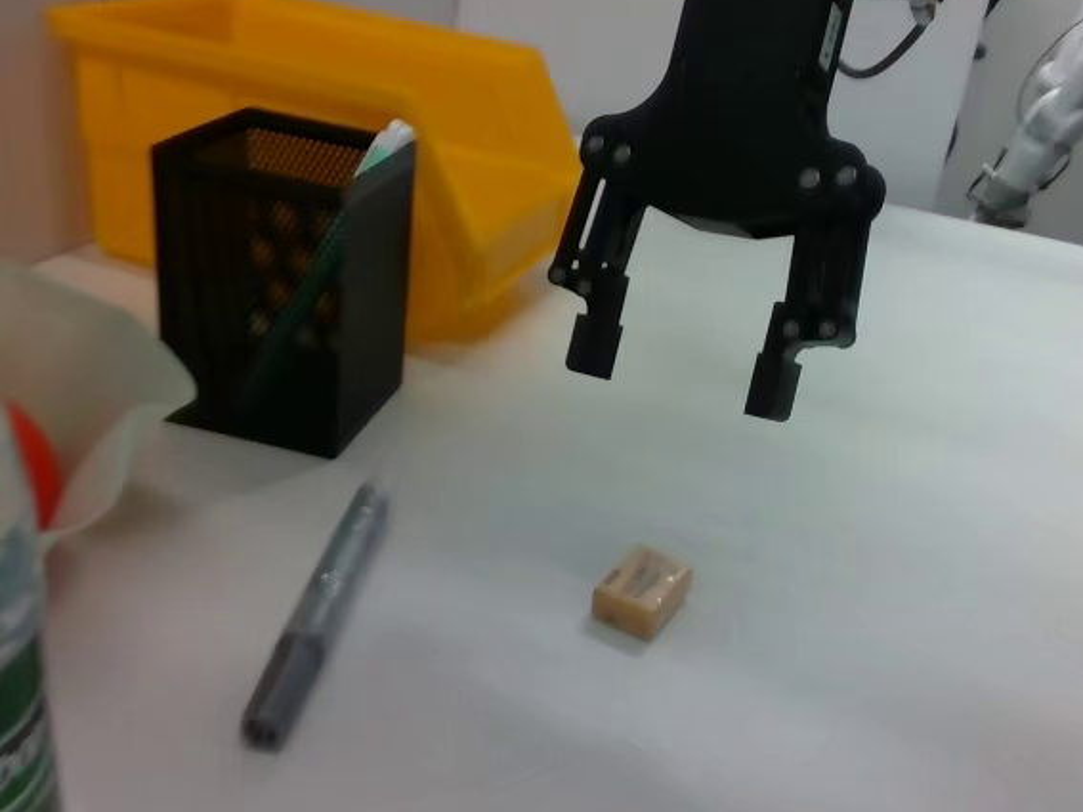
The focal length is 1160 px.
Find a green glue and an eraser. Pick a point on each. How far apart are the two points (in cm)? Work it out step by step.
Green glue: pixel (392, 142), depth ~ 44.2 cm
Eraser: pixel (640, 591), depth ~ 37.4 cm
Offset in the image plane ~ 18.2 cm
Depth offset = 44.2 - 37.4 = 6.8 cm
Distance = sqrt(offset in the image plane**2 + depth offset**2) = sqrt(18.2**2 + 6.8**2) = 19.4 cm
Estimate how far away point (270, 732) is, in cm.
30.7
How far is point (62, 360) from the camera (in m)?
0.411
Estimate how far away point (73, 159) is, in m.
0.575
